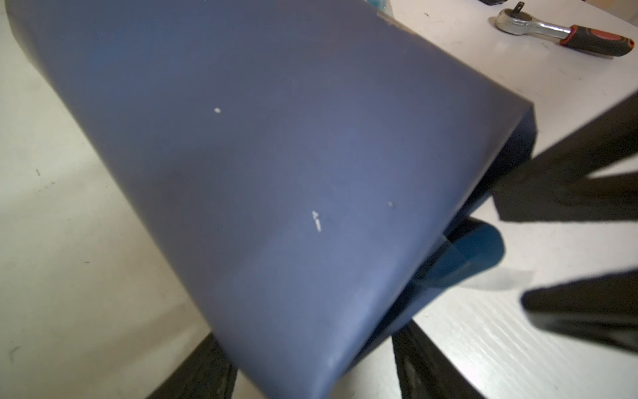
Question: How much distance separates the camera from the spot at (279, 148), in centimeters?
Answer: 7.1 cm

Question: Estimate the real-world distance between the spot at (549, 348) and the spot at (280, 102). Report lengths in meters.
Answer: 0.184 m

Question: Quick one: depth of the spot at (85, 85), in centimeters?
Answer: 7.9 cm

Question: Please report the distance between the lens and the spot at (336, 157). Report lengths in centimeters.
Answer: 7.1 cm

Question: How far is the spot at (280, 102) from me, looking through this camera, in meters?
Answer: 0.079 m

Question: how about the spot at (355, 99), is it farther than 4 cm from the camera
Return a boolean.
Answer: true

